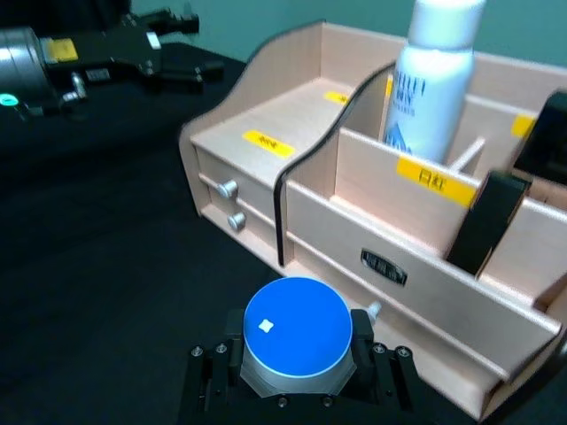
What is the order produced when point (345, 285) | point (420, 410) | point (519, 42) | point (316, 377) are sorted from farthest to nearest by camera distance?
point (519, 42) → point (345, 285) → point (316, 377) → point (420, 410)

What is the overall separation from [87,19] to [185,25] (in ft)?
2.01

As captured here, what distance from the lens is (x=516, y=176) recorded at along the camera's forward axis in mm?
170

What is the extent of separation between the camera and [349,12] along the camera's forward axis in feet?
1.56

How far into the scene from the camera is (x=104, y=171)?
409mm

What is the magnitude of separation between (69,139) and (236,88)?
29.7 cm

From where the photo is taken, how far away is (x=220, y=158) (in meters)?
0.27

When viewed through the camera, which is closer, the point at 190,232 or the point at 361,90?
the point at 361,90

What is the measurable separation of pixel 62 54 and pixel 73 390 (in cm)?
26.4

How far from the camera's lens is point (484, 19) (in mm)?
374

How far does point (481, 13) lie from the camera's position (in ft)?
0.59

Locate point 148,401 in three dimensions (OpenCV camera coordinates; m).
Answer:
(-0.083, 0.119, 0.217)

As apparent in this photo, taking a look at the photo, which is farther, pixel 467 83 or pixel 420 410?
pixel 467 83

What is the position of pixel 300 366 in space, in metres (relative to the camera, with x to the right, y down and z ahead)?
(0.008, 0.062, 0.140)

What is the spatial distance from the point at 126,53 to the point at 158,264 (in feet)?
0.62

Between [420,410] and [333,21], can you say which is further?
[333,21]

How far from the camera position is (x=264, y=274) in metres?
0.28

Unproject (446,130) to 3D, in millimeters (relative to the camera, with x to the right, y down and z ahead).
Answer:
(104, -52, 218)

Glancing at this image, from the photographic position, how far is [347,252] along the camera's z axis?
0.723ft

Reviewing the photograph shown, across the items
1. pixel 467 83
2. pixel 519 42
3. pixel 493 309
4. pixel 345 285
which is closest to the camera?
pixel 493 309

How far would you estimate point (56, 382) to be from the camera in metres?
0.23

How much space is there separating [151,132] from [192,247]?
23.6cm

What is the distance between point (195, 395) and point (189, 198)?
26.5cm
